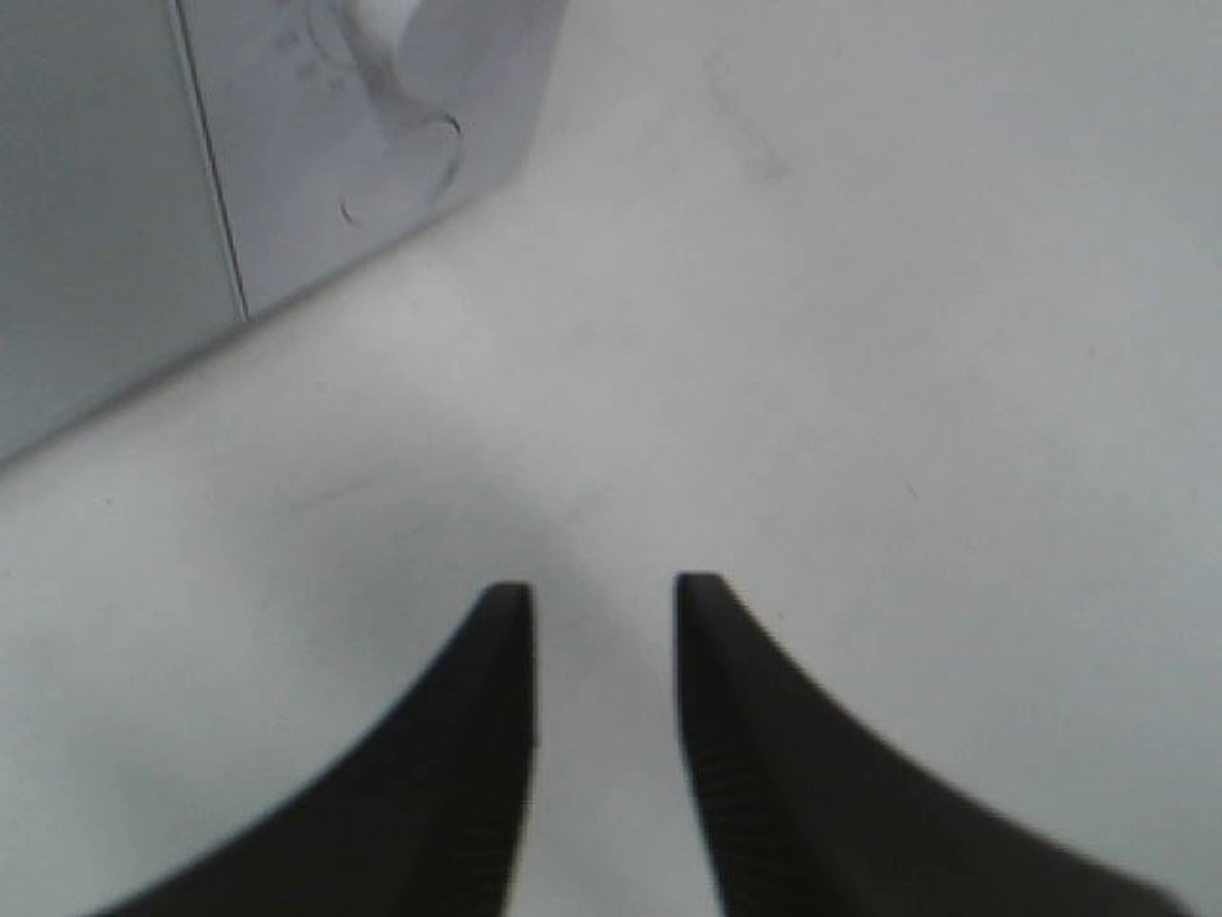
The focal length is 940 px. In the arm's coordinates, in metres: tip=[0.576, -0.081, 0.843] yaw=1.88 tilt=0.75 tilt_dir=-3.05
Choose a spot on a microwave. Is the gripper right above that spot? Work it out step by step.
Microwave: at (146, 148)
Where the gripper would land: (496, 719)
Gap right in the image ~ -0.080 m
Gap up in the image ~ 0.099 m
Image right, in the arm's axes = (cos(yaw), sin(yaw)) = (cos(1.88), sin(1.88)) = (-0.304, 0.953)
Image up, in the arm's axes = (-sin(yaw), cos(yaw)) = (-0.953, -0.304)
Move = gap right * image right + gap up * image up = -0.080 * (-0.304, 0.953) + 0.099 * (-0.953, -0.304) = (-0.070, -0.106) m
Goal = tip + move = (0.576, -0.081) + (-0.070, -0.106) = (0.506, -0.187) m
Length of the move = sqrt((-0.070)**2 + (-0.106)**2) = 0.127 m
Lined up (within 0.02 m)? 0.127 >= 0.02, so no
